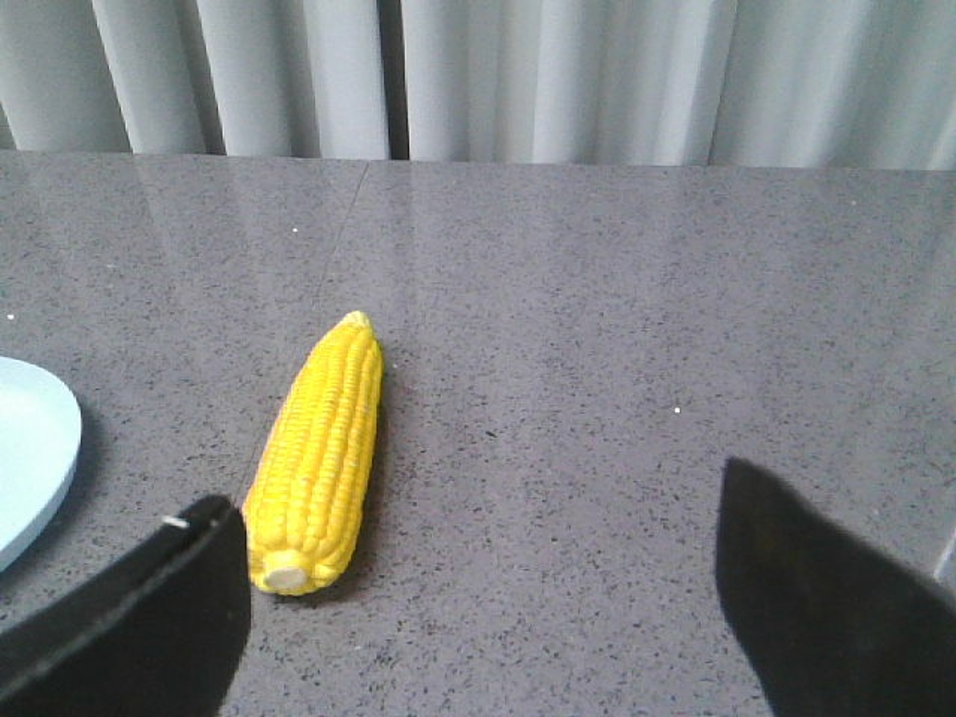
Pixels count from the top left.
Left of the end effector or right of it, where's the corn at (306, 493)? Left
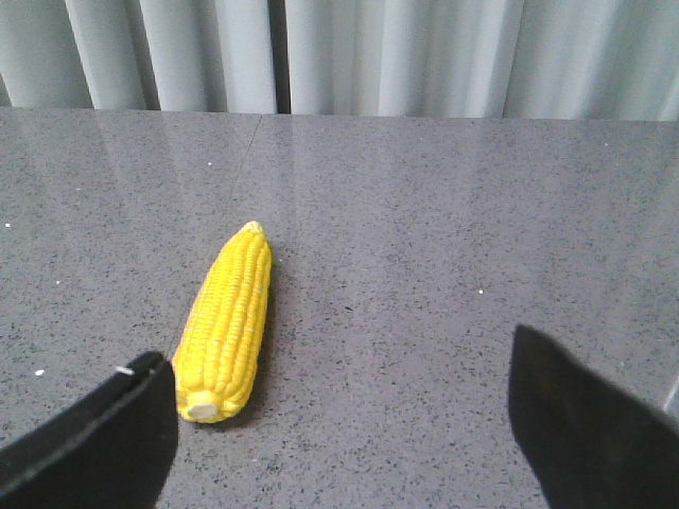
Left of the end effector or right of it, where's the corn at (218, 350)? Left
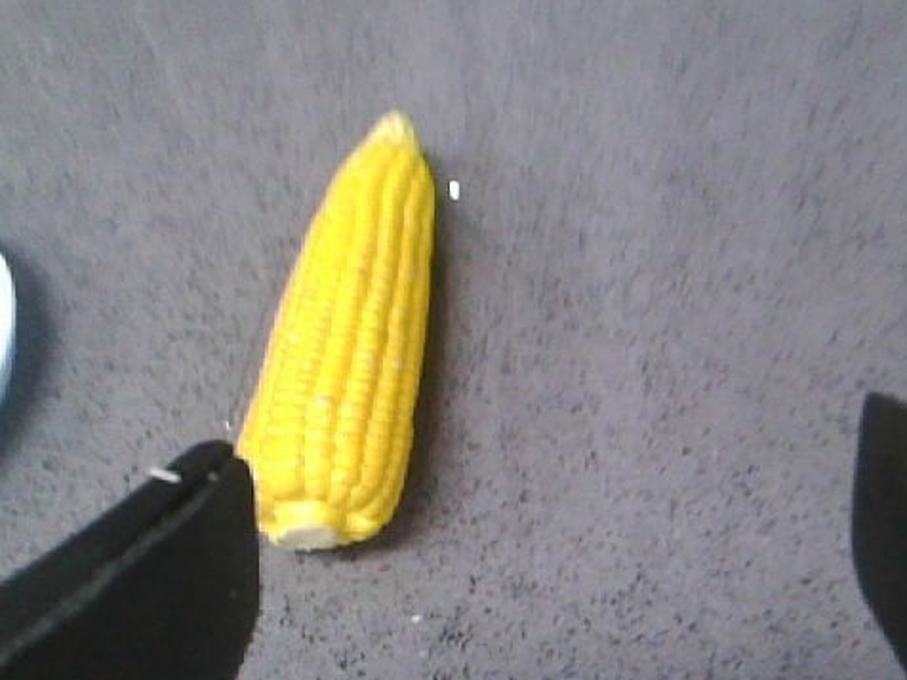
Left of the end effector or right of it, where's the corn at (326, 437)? Left
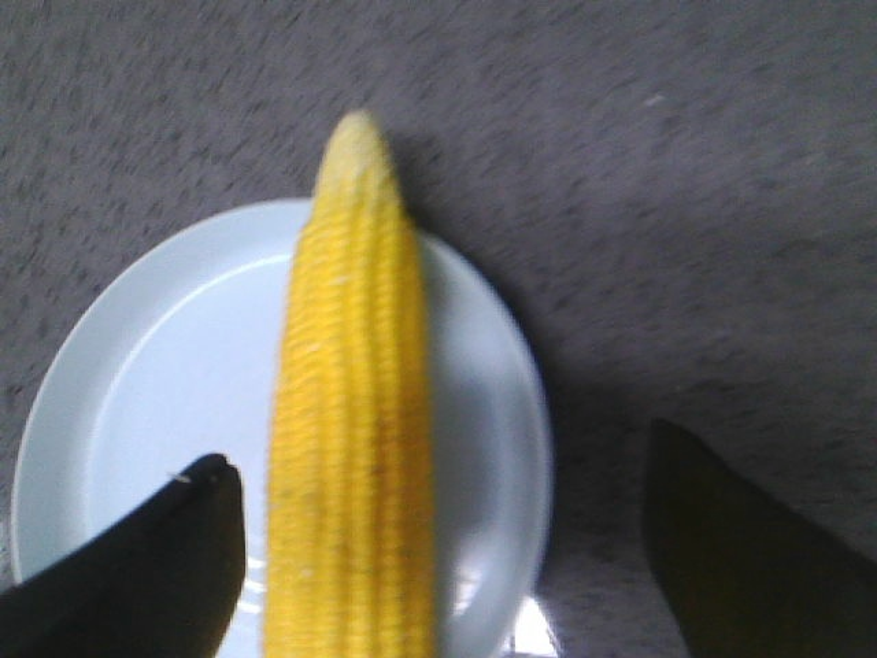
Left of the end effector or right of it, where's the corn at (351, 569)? Left
